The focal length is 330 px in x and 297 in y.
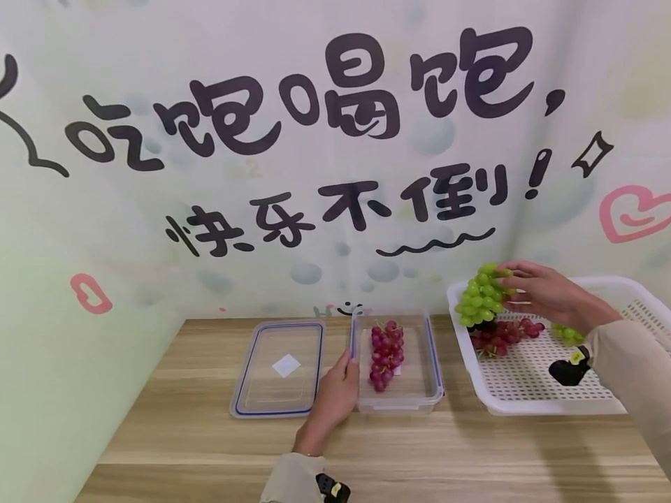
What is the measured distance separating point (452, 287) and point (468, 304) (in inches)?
4.79

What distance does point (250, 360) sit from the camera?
645 mm

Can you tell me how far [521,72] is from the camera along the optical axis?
0.381 meters

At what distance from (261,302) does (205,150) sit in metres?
0.366

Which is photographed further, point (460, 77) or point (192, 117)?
point (192, 117)

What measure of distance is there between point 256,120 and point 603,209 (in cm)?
56.6

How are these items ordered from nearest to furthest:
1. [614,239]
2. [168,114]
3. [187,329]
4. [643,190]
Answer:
[168,114]
[643,190]
[614,239]
[187,329]

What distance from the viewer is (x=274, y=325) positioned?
27.99 inches

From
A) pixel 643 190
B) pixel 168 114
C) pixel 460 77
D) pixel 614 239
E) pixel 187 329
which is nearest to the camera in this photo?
pixel 460 77

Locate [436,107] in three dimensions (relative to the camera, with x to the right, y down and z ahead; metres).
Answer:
(0.128, -0.200, 0.413)

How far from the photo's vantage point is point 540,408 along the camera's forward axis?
420 millimetres

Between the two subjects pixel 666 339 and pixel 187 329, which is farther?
pixel 187 329

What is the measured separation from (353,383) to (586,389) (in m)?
0.318

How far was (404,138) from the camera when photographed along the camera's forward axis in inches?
17.69

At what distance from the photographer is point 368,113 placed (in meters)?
0.432

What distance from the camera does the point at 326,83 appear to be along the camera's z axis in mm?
419

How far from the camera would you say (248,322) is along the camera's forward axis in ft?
2.470

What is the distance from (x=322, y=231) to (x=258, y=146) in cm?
18.4

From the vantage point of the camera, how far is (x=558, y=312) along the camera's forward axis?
425 mm

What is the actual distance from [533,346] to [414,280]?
0.847 feet

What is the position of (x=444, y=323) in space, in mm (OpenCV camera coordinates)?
(222, 162, 666)

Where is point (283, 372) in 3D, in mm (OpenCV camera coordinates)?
(-94, 243, 613)

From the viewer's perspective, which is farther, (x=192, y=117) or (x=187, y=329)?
(x=187, y=329)
